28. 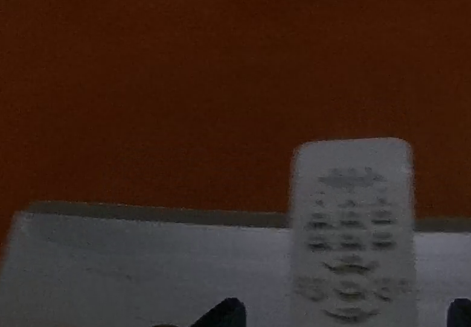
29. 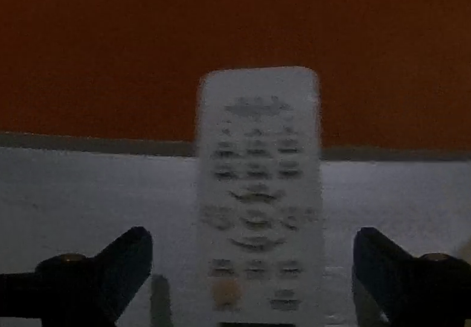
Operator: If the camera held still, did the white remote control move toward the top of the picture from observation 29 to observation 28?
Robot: No.
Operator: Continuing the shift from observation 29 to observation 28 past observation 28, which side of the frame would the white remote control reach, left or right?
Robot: Right.
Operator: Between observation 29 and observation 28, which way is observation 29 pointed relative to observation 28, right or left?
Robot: Right.
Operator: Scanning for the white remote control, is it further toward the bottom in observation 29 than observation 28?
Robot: No.
